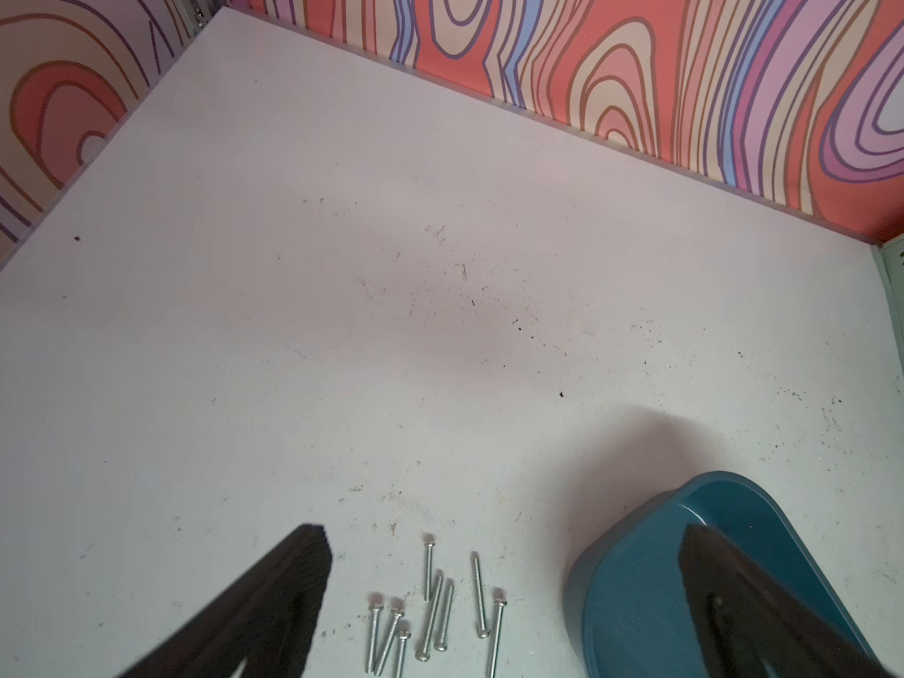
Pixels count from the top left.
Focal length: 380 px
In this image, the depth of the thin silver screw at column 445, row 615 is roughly 247 mm.
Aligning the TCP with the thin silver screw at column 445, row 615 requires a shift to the left.
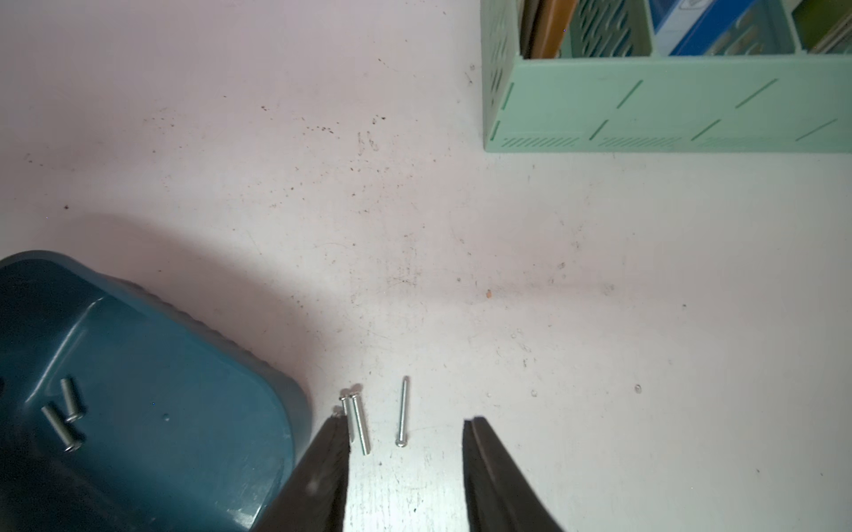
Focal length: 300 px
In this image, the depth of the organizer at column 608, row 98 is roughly 204 mm.
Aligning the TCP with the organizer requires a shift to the right.
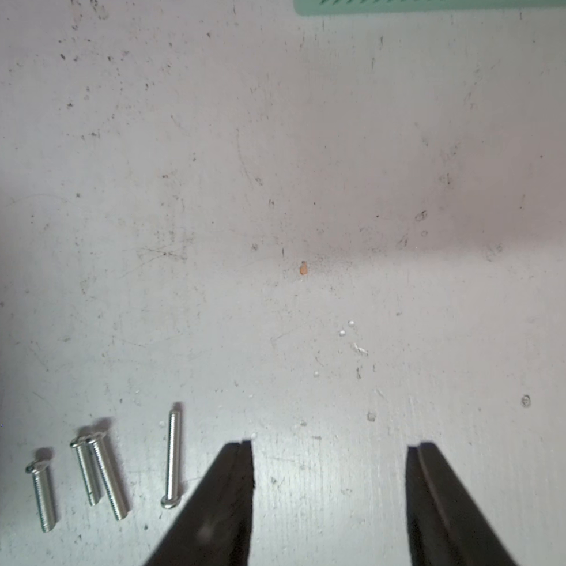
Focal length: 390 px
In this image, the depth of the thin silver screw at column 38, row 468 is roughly 192 mm.
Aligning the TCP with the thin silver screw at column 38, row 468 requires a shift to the left.
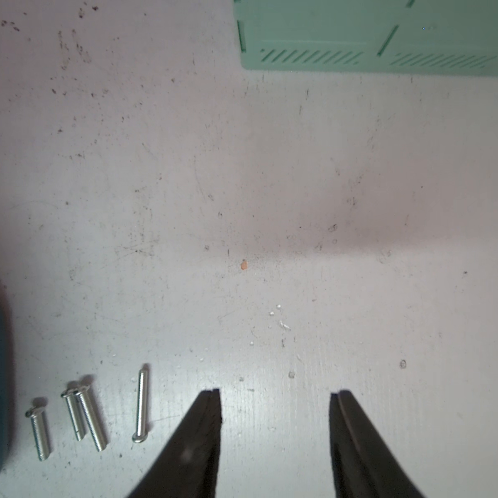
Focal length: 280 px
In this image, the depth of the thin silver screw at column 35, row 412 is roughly 180 mm.
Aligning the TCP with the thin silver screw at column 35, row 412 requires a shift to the left.
